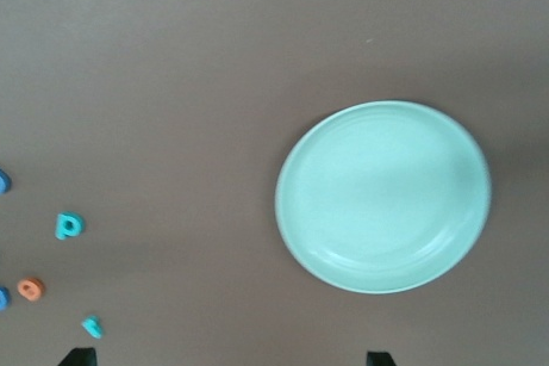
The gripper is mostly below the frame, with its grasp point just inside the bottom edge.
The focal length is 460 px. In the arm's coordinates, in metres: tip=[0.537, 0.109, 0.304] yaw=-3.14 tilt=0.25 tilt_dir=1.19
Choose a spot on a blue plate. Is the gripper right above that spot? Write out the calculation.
Blue plate: at (384, 188)
Where the gripper would land: (281, 147)
Error right in the image ≈ 0.101 m
Error up in the image ≈ -0.040 m
Image right, in the arm's axes = (cos(yaw), sin(yaw)) = (cos(-3.14), sin(-3.14)) = (-1.000, -0.002)
Image up, in the arm's axes = (-sin(yaw), cos(yaw)) = (0.002, -1.000)
Move = error right * image right + error up * image up = 0.101 * (-1.000, -0.002) + (-0.040) * (0.002, -1.000) = (-0.101, 0.040) m
New position = tip + move = (0.537, 0.109) + (-0.101, 0.040) = (0.436, 0.149) m
Distance to move = sqrt((-0.101)^2 + 0.040^2) = 0.109 m
Lined up (within 0.02 m)? 0.109 >= 0.02, so no
